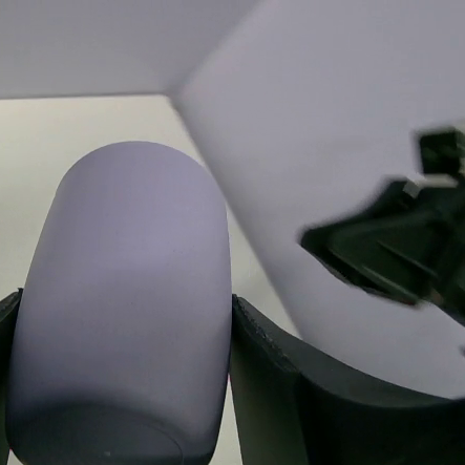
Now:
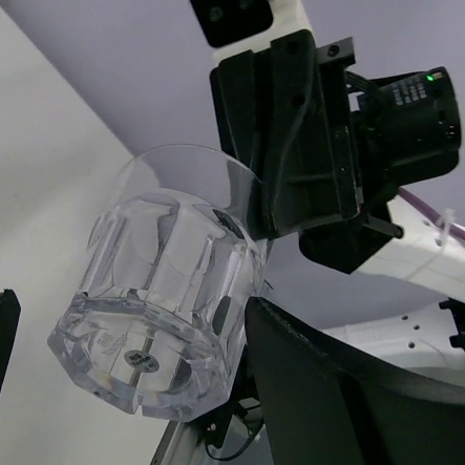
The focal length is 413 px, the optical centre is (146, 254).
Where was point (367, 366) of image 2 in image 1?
on the gripper
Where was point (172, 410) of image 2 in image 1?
moved
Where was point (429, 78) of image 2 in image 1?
moved
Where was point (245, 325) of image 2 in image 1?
on the gripper
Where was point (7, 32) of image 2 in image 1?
[176, 133]
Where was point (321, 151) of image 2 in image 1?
moved
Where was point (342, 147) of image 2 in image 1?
moved
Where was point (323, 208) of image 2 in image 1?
moved
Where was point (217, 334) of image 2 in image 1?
moved
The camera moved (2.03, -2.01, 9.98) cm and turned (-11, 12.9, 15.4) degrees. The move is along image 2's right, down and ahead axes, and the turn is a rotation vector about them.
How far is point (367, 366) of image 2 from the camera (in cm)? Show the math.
Same point in image 1: it moves with the camera, so can't triangulate
Estimated depth ≈ 8.4 cm
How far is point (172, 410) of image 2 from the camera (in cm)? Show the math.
Same point in image 1: it moved, so can't triangulate
Estimated depth ≈ 15.0 cm
